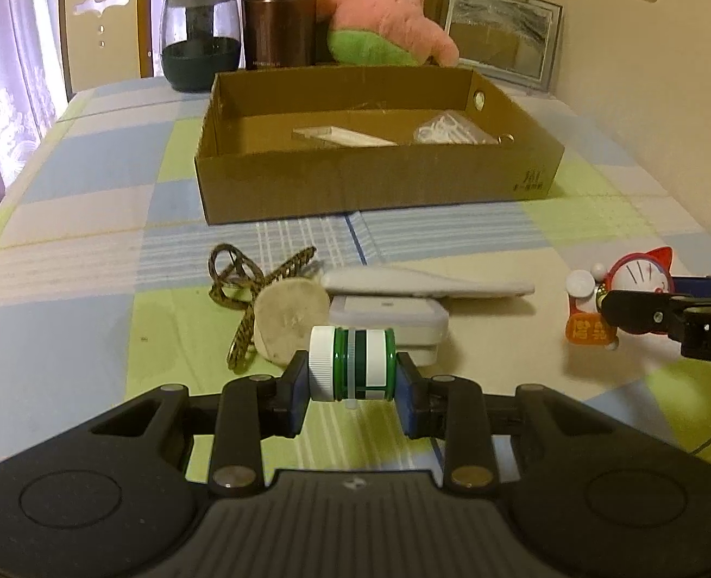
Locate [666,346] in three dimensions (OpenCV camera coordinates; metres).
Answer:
(0.260, 0.053, 0.264)

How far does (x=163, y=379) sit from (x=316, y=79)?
0.386 meters

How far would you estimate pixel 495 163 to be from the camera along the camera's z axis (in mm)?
337

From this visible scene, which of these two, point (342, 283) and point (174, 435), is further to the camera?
point (342, 283)

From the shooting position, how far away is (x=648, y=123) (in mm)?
445

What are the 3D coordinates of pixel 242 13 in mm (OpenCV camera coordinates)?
(-167, -400, 478)

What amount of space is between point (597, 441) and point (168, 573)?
76 millimetres

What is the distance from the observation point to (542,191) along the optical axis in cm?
37.7

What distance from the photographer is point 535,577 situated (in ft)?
0.129

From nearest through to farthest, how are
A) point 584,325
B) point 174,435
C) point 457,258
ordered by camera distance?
1. point 174,435
2. point 584,325
3. point 457,258

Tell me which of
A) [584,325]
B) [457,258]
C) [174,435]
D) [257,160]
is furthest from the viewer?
[457,258]

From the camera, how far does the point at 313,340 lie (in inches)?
5.78

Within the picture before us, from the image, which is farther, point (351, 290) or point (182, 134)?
point (182, 134)

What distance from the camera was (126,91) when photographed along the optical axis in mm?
521

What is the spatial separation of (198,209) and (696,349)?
0.364m

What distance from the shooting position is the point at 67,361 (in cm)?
22.1

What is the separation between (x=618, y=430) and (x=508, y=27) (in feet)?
2.367

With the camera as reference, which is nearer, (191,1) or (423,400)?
(423,400)

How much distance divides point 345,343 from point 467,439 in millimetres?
76

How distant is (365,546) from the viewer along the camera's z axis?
4.8 cm

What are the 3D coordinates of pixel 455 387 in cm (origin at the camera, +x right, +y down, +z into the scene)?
(2.6, 2.6, 10.2)

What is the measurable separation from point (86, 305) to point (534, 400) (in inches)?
11.58

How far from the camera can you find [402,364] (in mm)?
132
